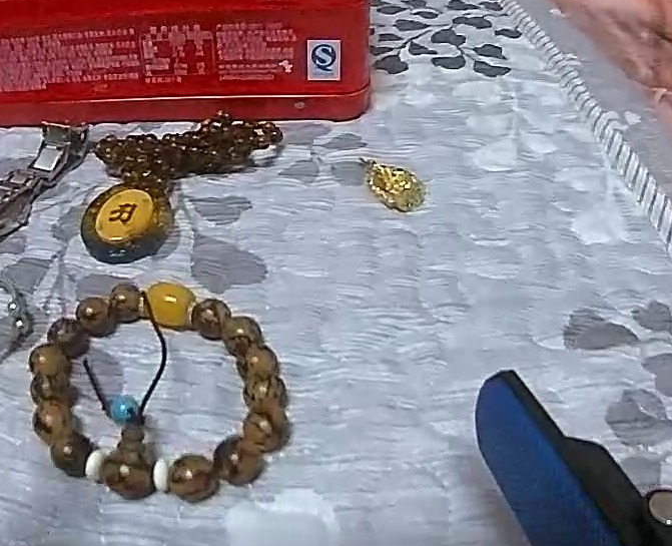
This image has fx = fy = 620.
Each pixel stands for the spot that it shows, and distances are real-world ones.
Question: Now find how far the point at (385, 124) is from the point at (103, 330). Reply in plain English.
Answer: Going straight from the point at (103, 330) to the point at (385, 124) covers 0.165 m.

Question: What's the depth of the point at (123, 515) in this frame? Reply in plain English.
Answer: From the lens, the point at (123, 515) is about 0.135 m away.

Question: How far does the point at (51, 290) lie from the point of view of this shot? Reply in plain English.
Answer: The distance between the lens and the point at (51, 290) is 0.192 m.

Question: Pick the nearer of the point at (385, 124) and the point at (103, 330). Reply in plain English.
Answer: In the comparison between the point at (385, 124) and the point at (103, 330), the closer to the camera is the point at (103, 330).

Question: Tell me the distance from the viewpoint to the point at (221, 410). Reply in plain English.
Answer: The point at (221, 410) is at a depth of 0.162 m.

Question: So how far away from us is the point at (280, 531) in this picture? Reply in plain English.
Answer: From where the picture was taken, the point at (280, 531) is about 0.135 m away.

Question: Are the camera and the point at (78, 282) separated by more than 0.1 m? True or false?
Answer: True.

